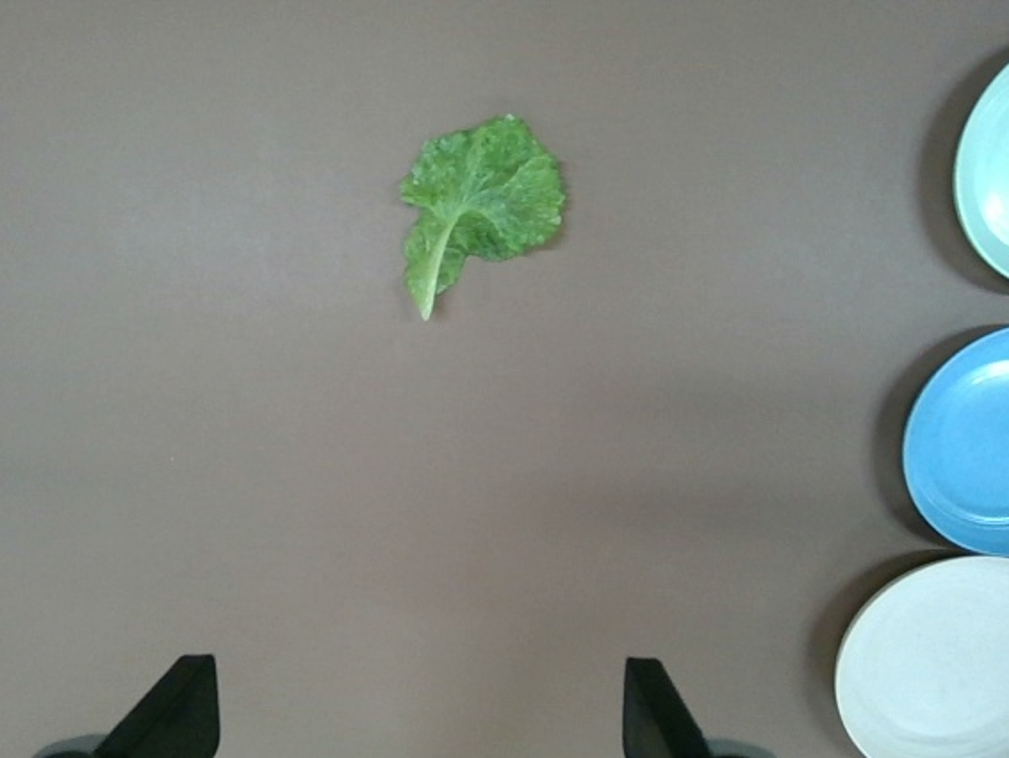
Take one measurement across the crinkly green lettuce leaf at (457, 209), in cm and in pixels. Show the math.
Actual span ≈ 13.7 cm
Edges: (405, 244), (547, 151)
Apparent span = √((547 - 405)² + (244 - 151)²) = 170 px
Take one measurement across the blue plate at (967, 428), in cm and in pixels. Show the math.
Actual span ≈ 17.1 cm
Edges: (965, 348), (965, 546)
Apparent span = 546 - 348 = 198 px
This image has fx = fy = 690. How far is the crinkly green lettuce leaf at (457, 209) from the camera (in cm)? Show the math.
Depth = focal length · actual span / apparent span = 690 · 13.7 / 170 = 55.6 cm
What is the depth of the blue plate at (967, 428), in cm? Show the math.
Depth = focal length · actual span / apparent span = 690 · 17.1 / 198 = 59.6 cm
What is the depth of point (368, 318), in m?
0.595
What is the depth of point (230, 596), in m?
0.649
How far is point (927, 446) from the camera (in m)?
0.582
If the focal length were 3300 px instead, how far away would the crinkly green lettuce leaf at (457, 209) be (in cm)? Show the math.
Depth = focal length · actual span / apparent span = 3300 · 13.7 / 170 = 265.9 cm
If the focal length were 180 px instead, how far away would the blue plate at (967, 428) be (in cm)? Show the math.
Depth = focal length · actual span / apparent span = 180 · 17.1 / 198 = 15.5 cm
